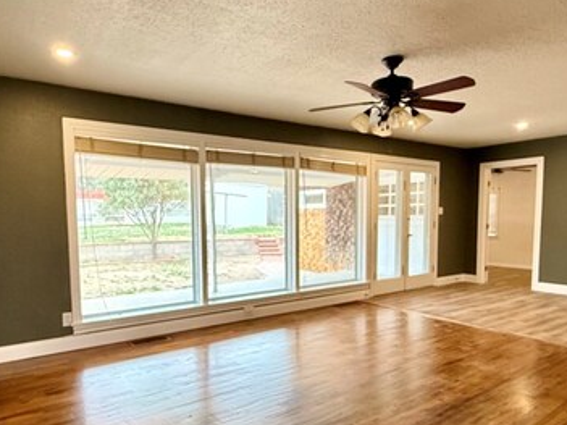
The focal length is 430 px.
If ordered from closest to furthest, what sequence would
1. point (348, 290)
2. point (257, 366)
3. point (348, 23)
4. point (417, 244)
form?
point (348, 23) < point (257, 366) < point (348, 290) < point (417, 244)

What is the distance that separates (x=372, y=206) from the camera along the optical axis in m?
6.36

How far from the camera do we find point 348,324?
4.83 metres

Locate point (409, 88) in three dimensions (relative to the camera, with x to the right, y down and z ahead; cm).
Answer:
(95, -93, 343)

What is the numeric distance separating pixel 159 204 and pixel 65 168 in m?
0.95

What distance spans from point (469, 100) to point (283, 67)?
217cm

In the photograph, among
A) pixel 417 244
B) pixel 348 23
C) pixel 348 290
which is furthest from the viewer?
pixel 417 244

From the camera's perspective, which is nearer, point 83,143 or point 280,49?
point 280,49

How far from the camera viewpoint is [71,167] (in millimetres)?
3876

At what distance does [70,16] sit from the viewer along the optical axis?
2.57 metres

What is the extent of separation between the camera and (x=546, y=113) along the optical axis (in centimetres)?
525

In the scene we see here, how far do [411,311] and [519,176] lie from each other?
568 centimetres

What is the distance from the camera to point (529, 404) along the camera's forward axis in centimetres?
275

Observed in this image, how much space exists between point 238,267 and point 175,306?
0.91 meters

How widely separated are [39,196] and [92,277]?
2.92ft

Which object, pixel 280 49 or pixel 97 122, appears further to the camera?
pixel 97 122

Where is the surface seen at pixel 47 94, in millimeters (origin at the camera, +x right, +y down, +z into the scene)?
(-2104, -1028, 3800)

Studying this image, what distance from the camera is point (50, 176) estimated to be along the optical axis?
378 centimetres

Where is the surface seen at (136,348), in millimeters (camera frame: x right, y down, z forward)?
(-1400, 1294, 3878)

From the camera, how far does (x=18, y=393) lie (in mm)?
2830

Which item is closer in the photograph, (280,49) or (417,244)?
(280,49)

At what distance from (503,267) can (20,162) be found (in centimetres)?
938

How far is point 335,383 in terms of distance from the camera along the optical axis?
3079 millimetres
